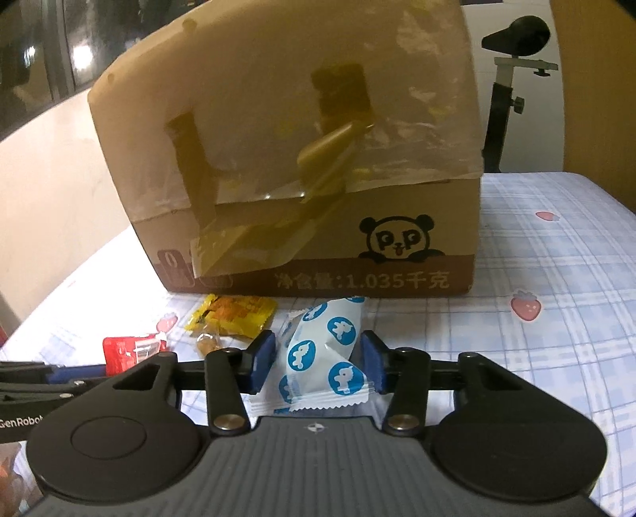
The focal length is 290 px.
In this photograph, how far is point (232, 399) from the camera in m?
0.067

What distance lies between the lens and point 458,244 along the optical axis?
17.5cm

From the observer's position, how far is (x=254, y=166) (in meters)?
0.178

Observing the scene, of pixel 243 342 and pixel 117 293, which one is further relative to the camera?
pixel 117 293

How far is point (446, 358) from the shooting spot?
0.518ft

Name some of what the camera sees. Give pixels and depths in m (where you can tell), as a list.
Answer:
- exercise bike seat [516, 31]
- box [318, 179]: 0.147 m

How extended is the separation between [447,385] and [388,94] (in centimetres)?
13.7

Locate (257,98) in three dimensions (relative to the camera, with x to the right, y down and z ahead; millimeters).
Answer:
(-34, -96, 151)

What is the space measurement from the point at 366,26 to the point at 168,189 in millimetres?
185

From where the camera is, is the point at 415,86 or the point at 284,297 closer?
the point at 415,86

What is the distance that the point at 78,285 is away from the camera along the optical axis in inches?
14.96

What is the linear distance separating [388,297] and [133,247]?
1.435 ft

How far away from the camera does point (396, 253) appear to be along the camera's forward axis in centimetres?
19.1

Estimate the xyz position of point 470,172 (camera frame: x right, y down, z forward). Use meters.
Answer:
(0.088, -0.052, 0.147)

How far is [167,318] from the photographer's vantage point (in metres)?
0.252

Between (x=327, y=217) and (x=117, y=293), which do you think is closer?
(x=327, y=217)

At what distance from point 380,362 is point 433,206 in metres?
0.109

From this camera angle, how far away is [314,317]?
0.139m
